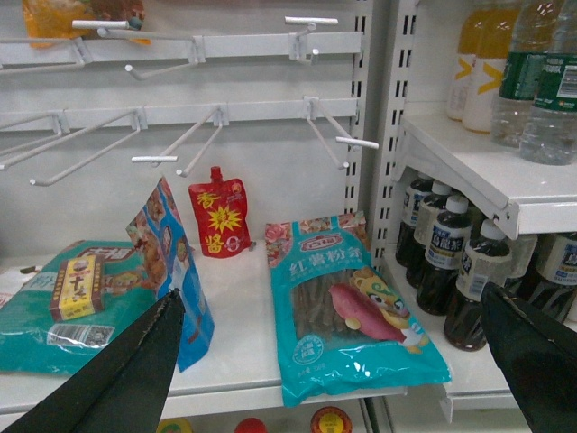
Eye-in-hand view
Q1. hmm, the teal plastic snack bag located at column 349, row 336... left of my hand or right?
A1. right

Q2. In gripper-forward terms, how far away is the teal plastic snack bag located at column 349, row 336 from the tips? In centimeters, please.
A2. 25.0

